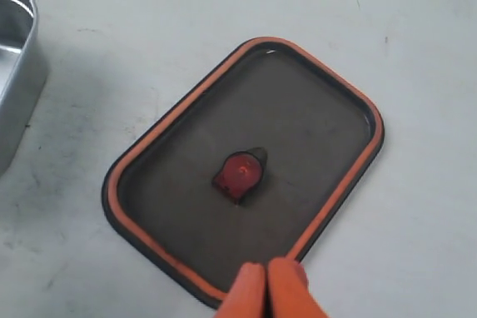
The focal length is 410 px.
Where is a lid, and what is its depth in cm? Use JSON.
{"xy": [192, 150], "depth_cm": 33.7}
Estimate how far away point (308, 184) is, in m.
0.344
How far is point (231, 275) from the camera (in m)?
0.305
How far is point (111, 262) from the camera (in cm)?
29.5
